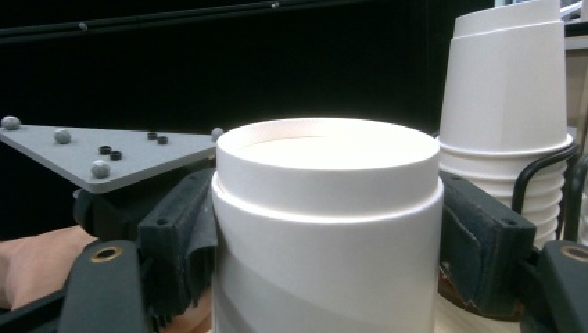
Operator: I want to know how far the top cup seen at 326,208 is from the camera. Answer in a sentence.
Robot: The top cup seen at 326,208 is at a depth of 6.2 centimetres.
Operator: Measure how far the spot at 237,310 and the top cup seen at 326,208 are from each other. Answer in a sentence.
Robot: The distance of the spot at 237,310 from the top cup seen at 326,208 is about 3.5 centimetres.
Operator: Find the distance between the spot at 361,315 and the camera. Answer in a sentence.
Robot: The spot at 361,315 appears at a camera distance of 6.7 centimetres.
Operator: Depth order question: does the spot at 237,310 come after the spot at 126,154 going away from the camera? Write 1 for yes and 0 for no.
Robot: 0
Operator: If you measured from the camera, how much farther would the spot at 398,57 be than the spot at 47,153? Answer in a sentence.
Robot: Behind the spot at 47,153, at a greater camera distance, sits the spot at 398,57, by 130.4 centimetres.
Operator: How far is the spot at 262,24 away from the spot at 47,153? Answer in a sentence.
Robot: The spot at 47,153 lies at a distance from the spot at 262,24 of about 115.7 centimetres.
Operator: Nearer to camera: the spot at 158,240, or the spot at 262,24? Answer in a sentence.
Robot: Comparing the spot at 158,240 and the spot at 262,24, the smaller distance from the camera belongs to the spot at 158,240.
